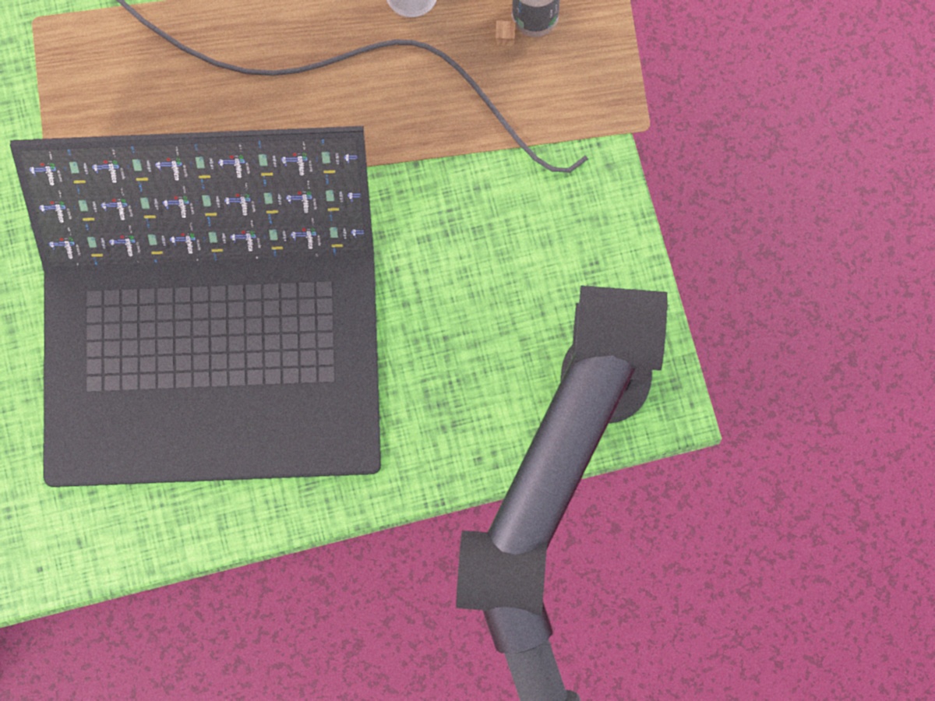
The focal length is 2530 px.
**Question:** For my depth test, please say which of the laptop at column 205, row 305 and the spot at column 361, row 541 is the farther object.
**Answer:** the spot at column 361, row 541

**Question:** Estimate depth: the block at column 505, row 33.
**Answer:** approximately 9.1 ft

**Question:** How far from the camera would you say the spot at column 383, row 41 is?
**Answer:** approximately 9.2 ft

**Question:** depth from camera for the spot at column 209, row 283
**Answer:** approximately 8.9 ft

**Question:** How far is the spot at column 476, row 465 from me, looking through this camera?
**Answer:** approximately 8.8 ft

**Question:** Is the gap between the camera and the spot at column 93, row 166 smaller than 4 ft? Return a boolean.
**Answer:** false

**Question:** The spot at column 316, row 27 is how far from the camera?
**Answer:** approximately 9.2 ft

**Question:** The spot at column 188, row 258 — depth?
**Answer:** approximately 8.9 ft

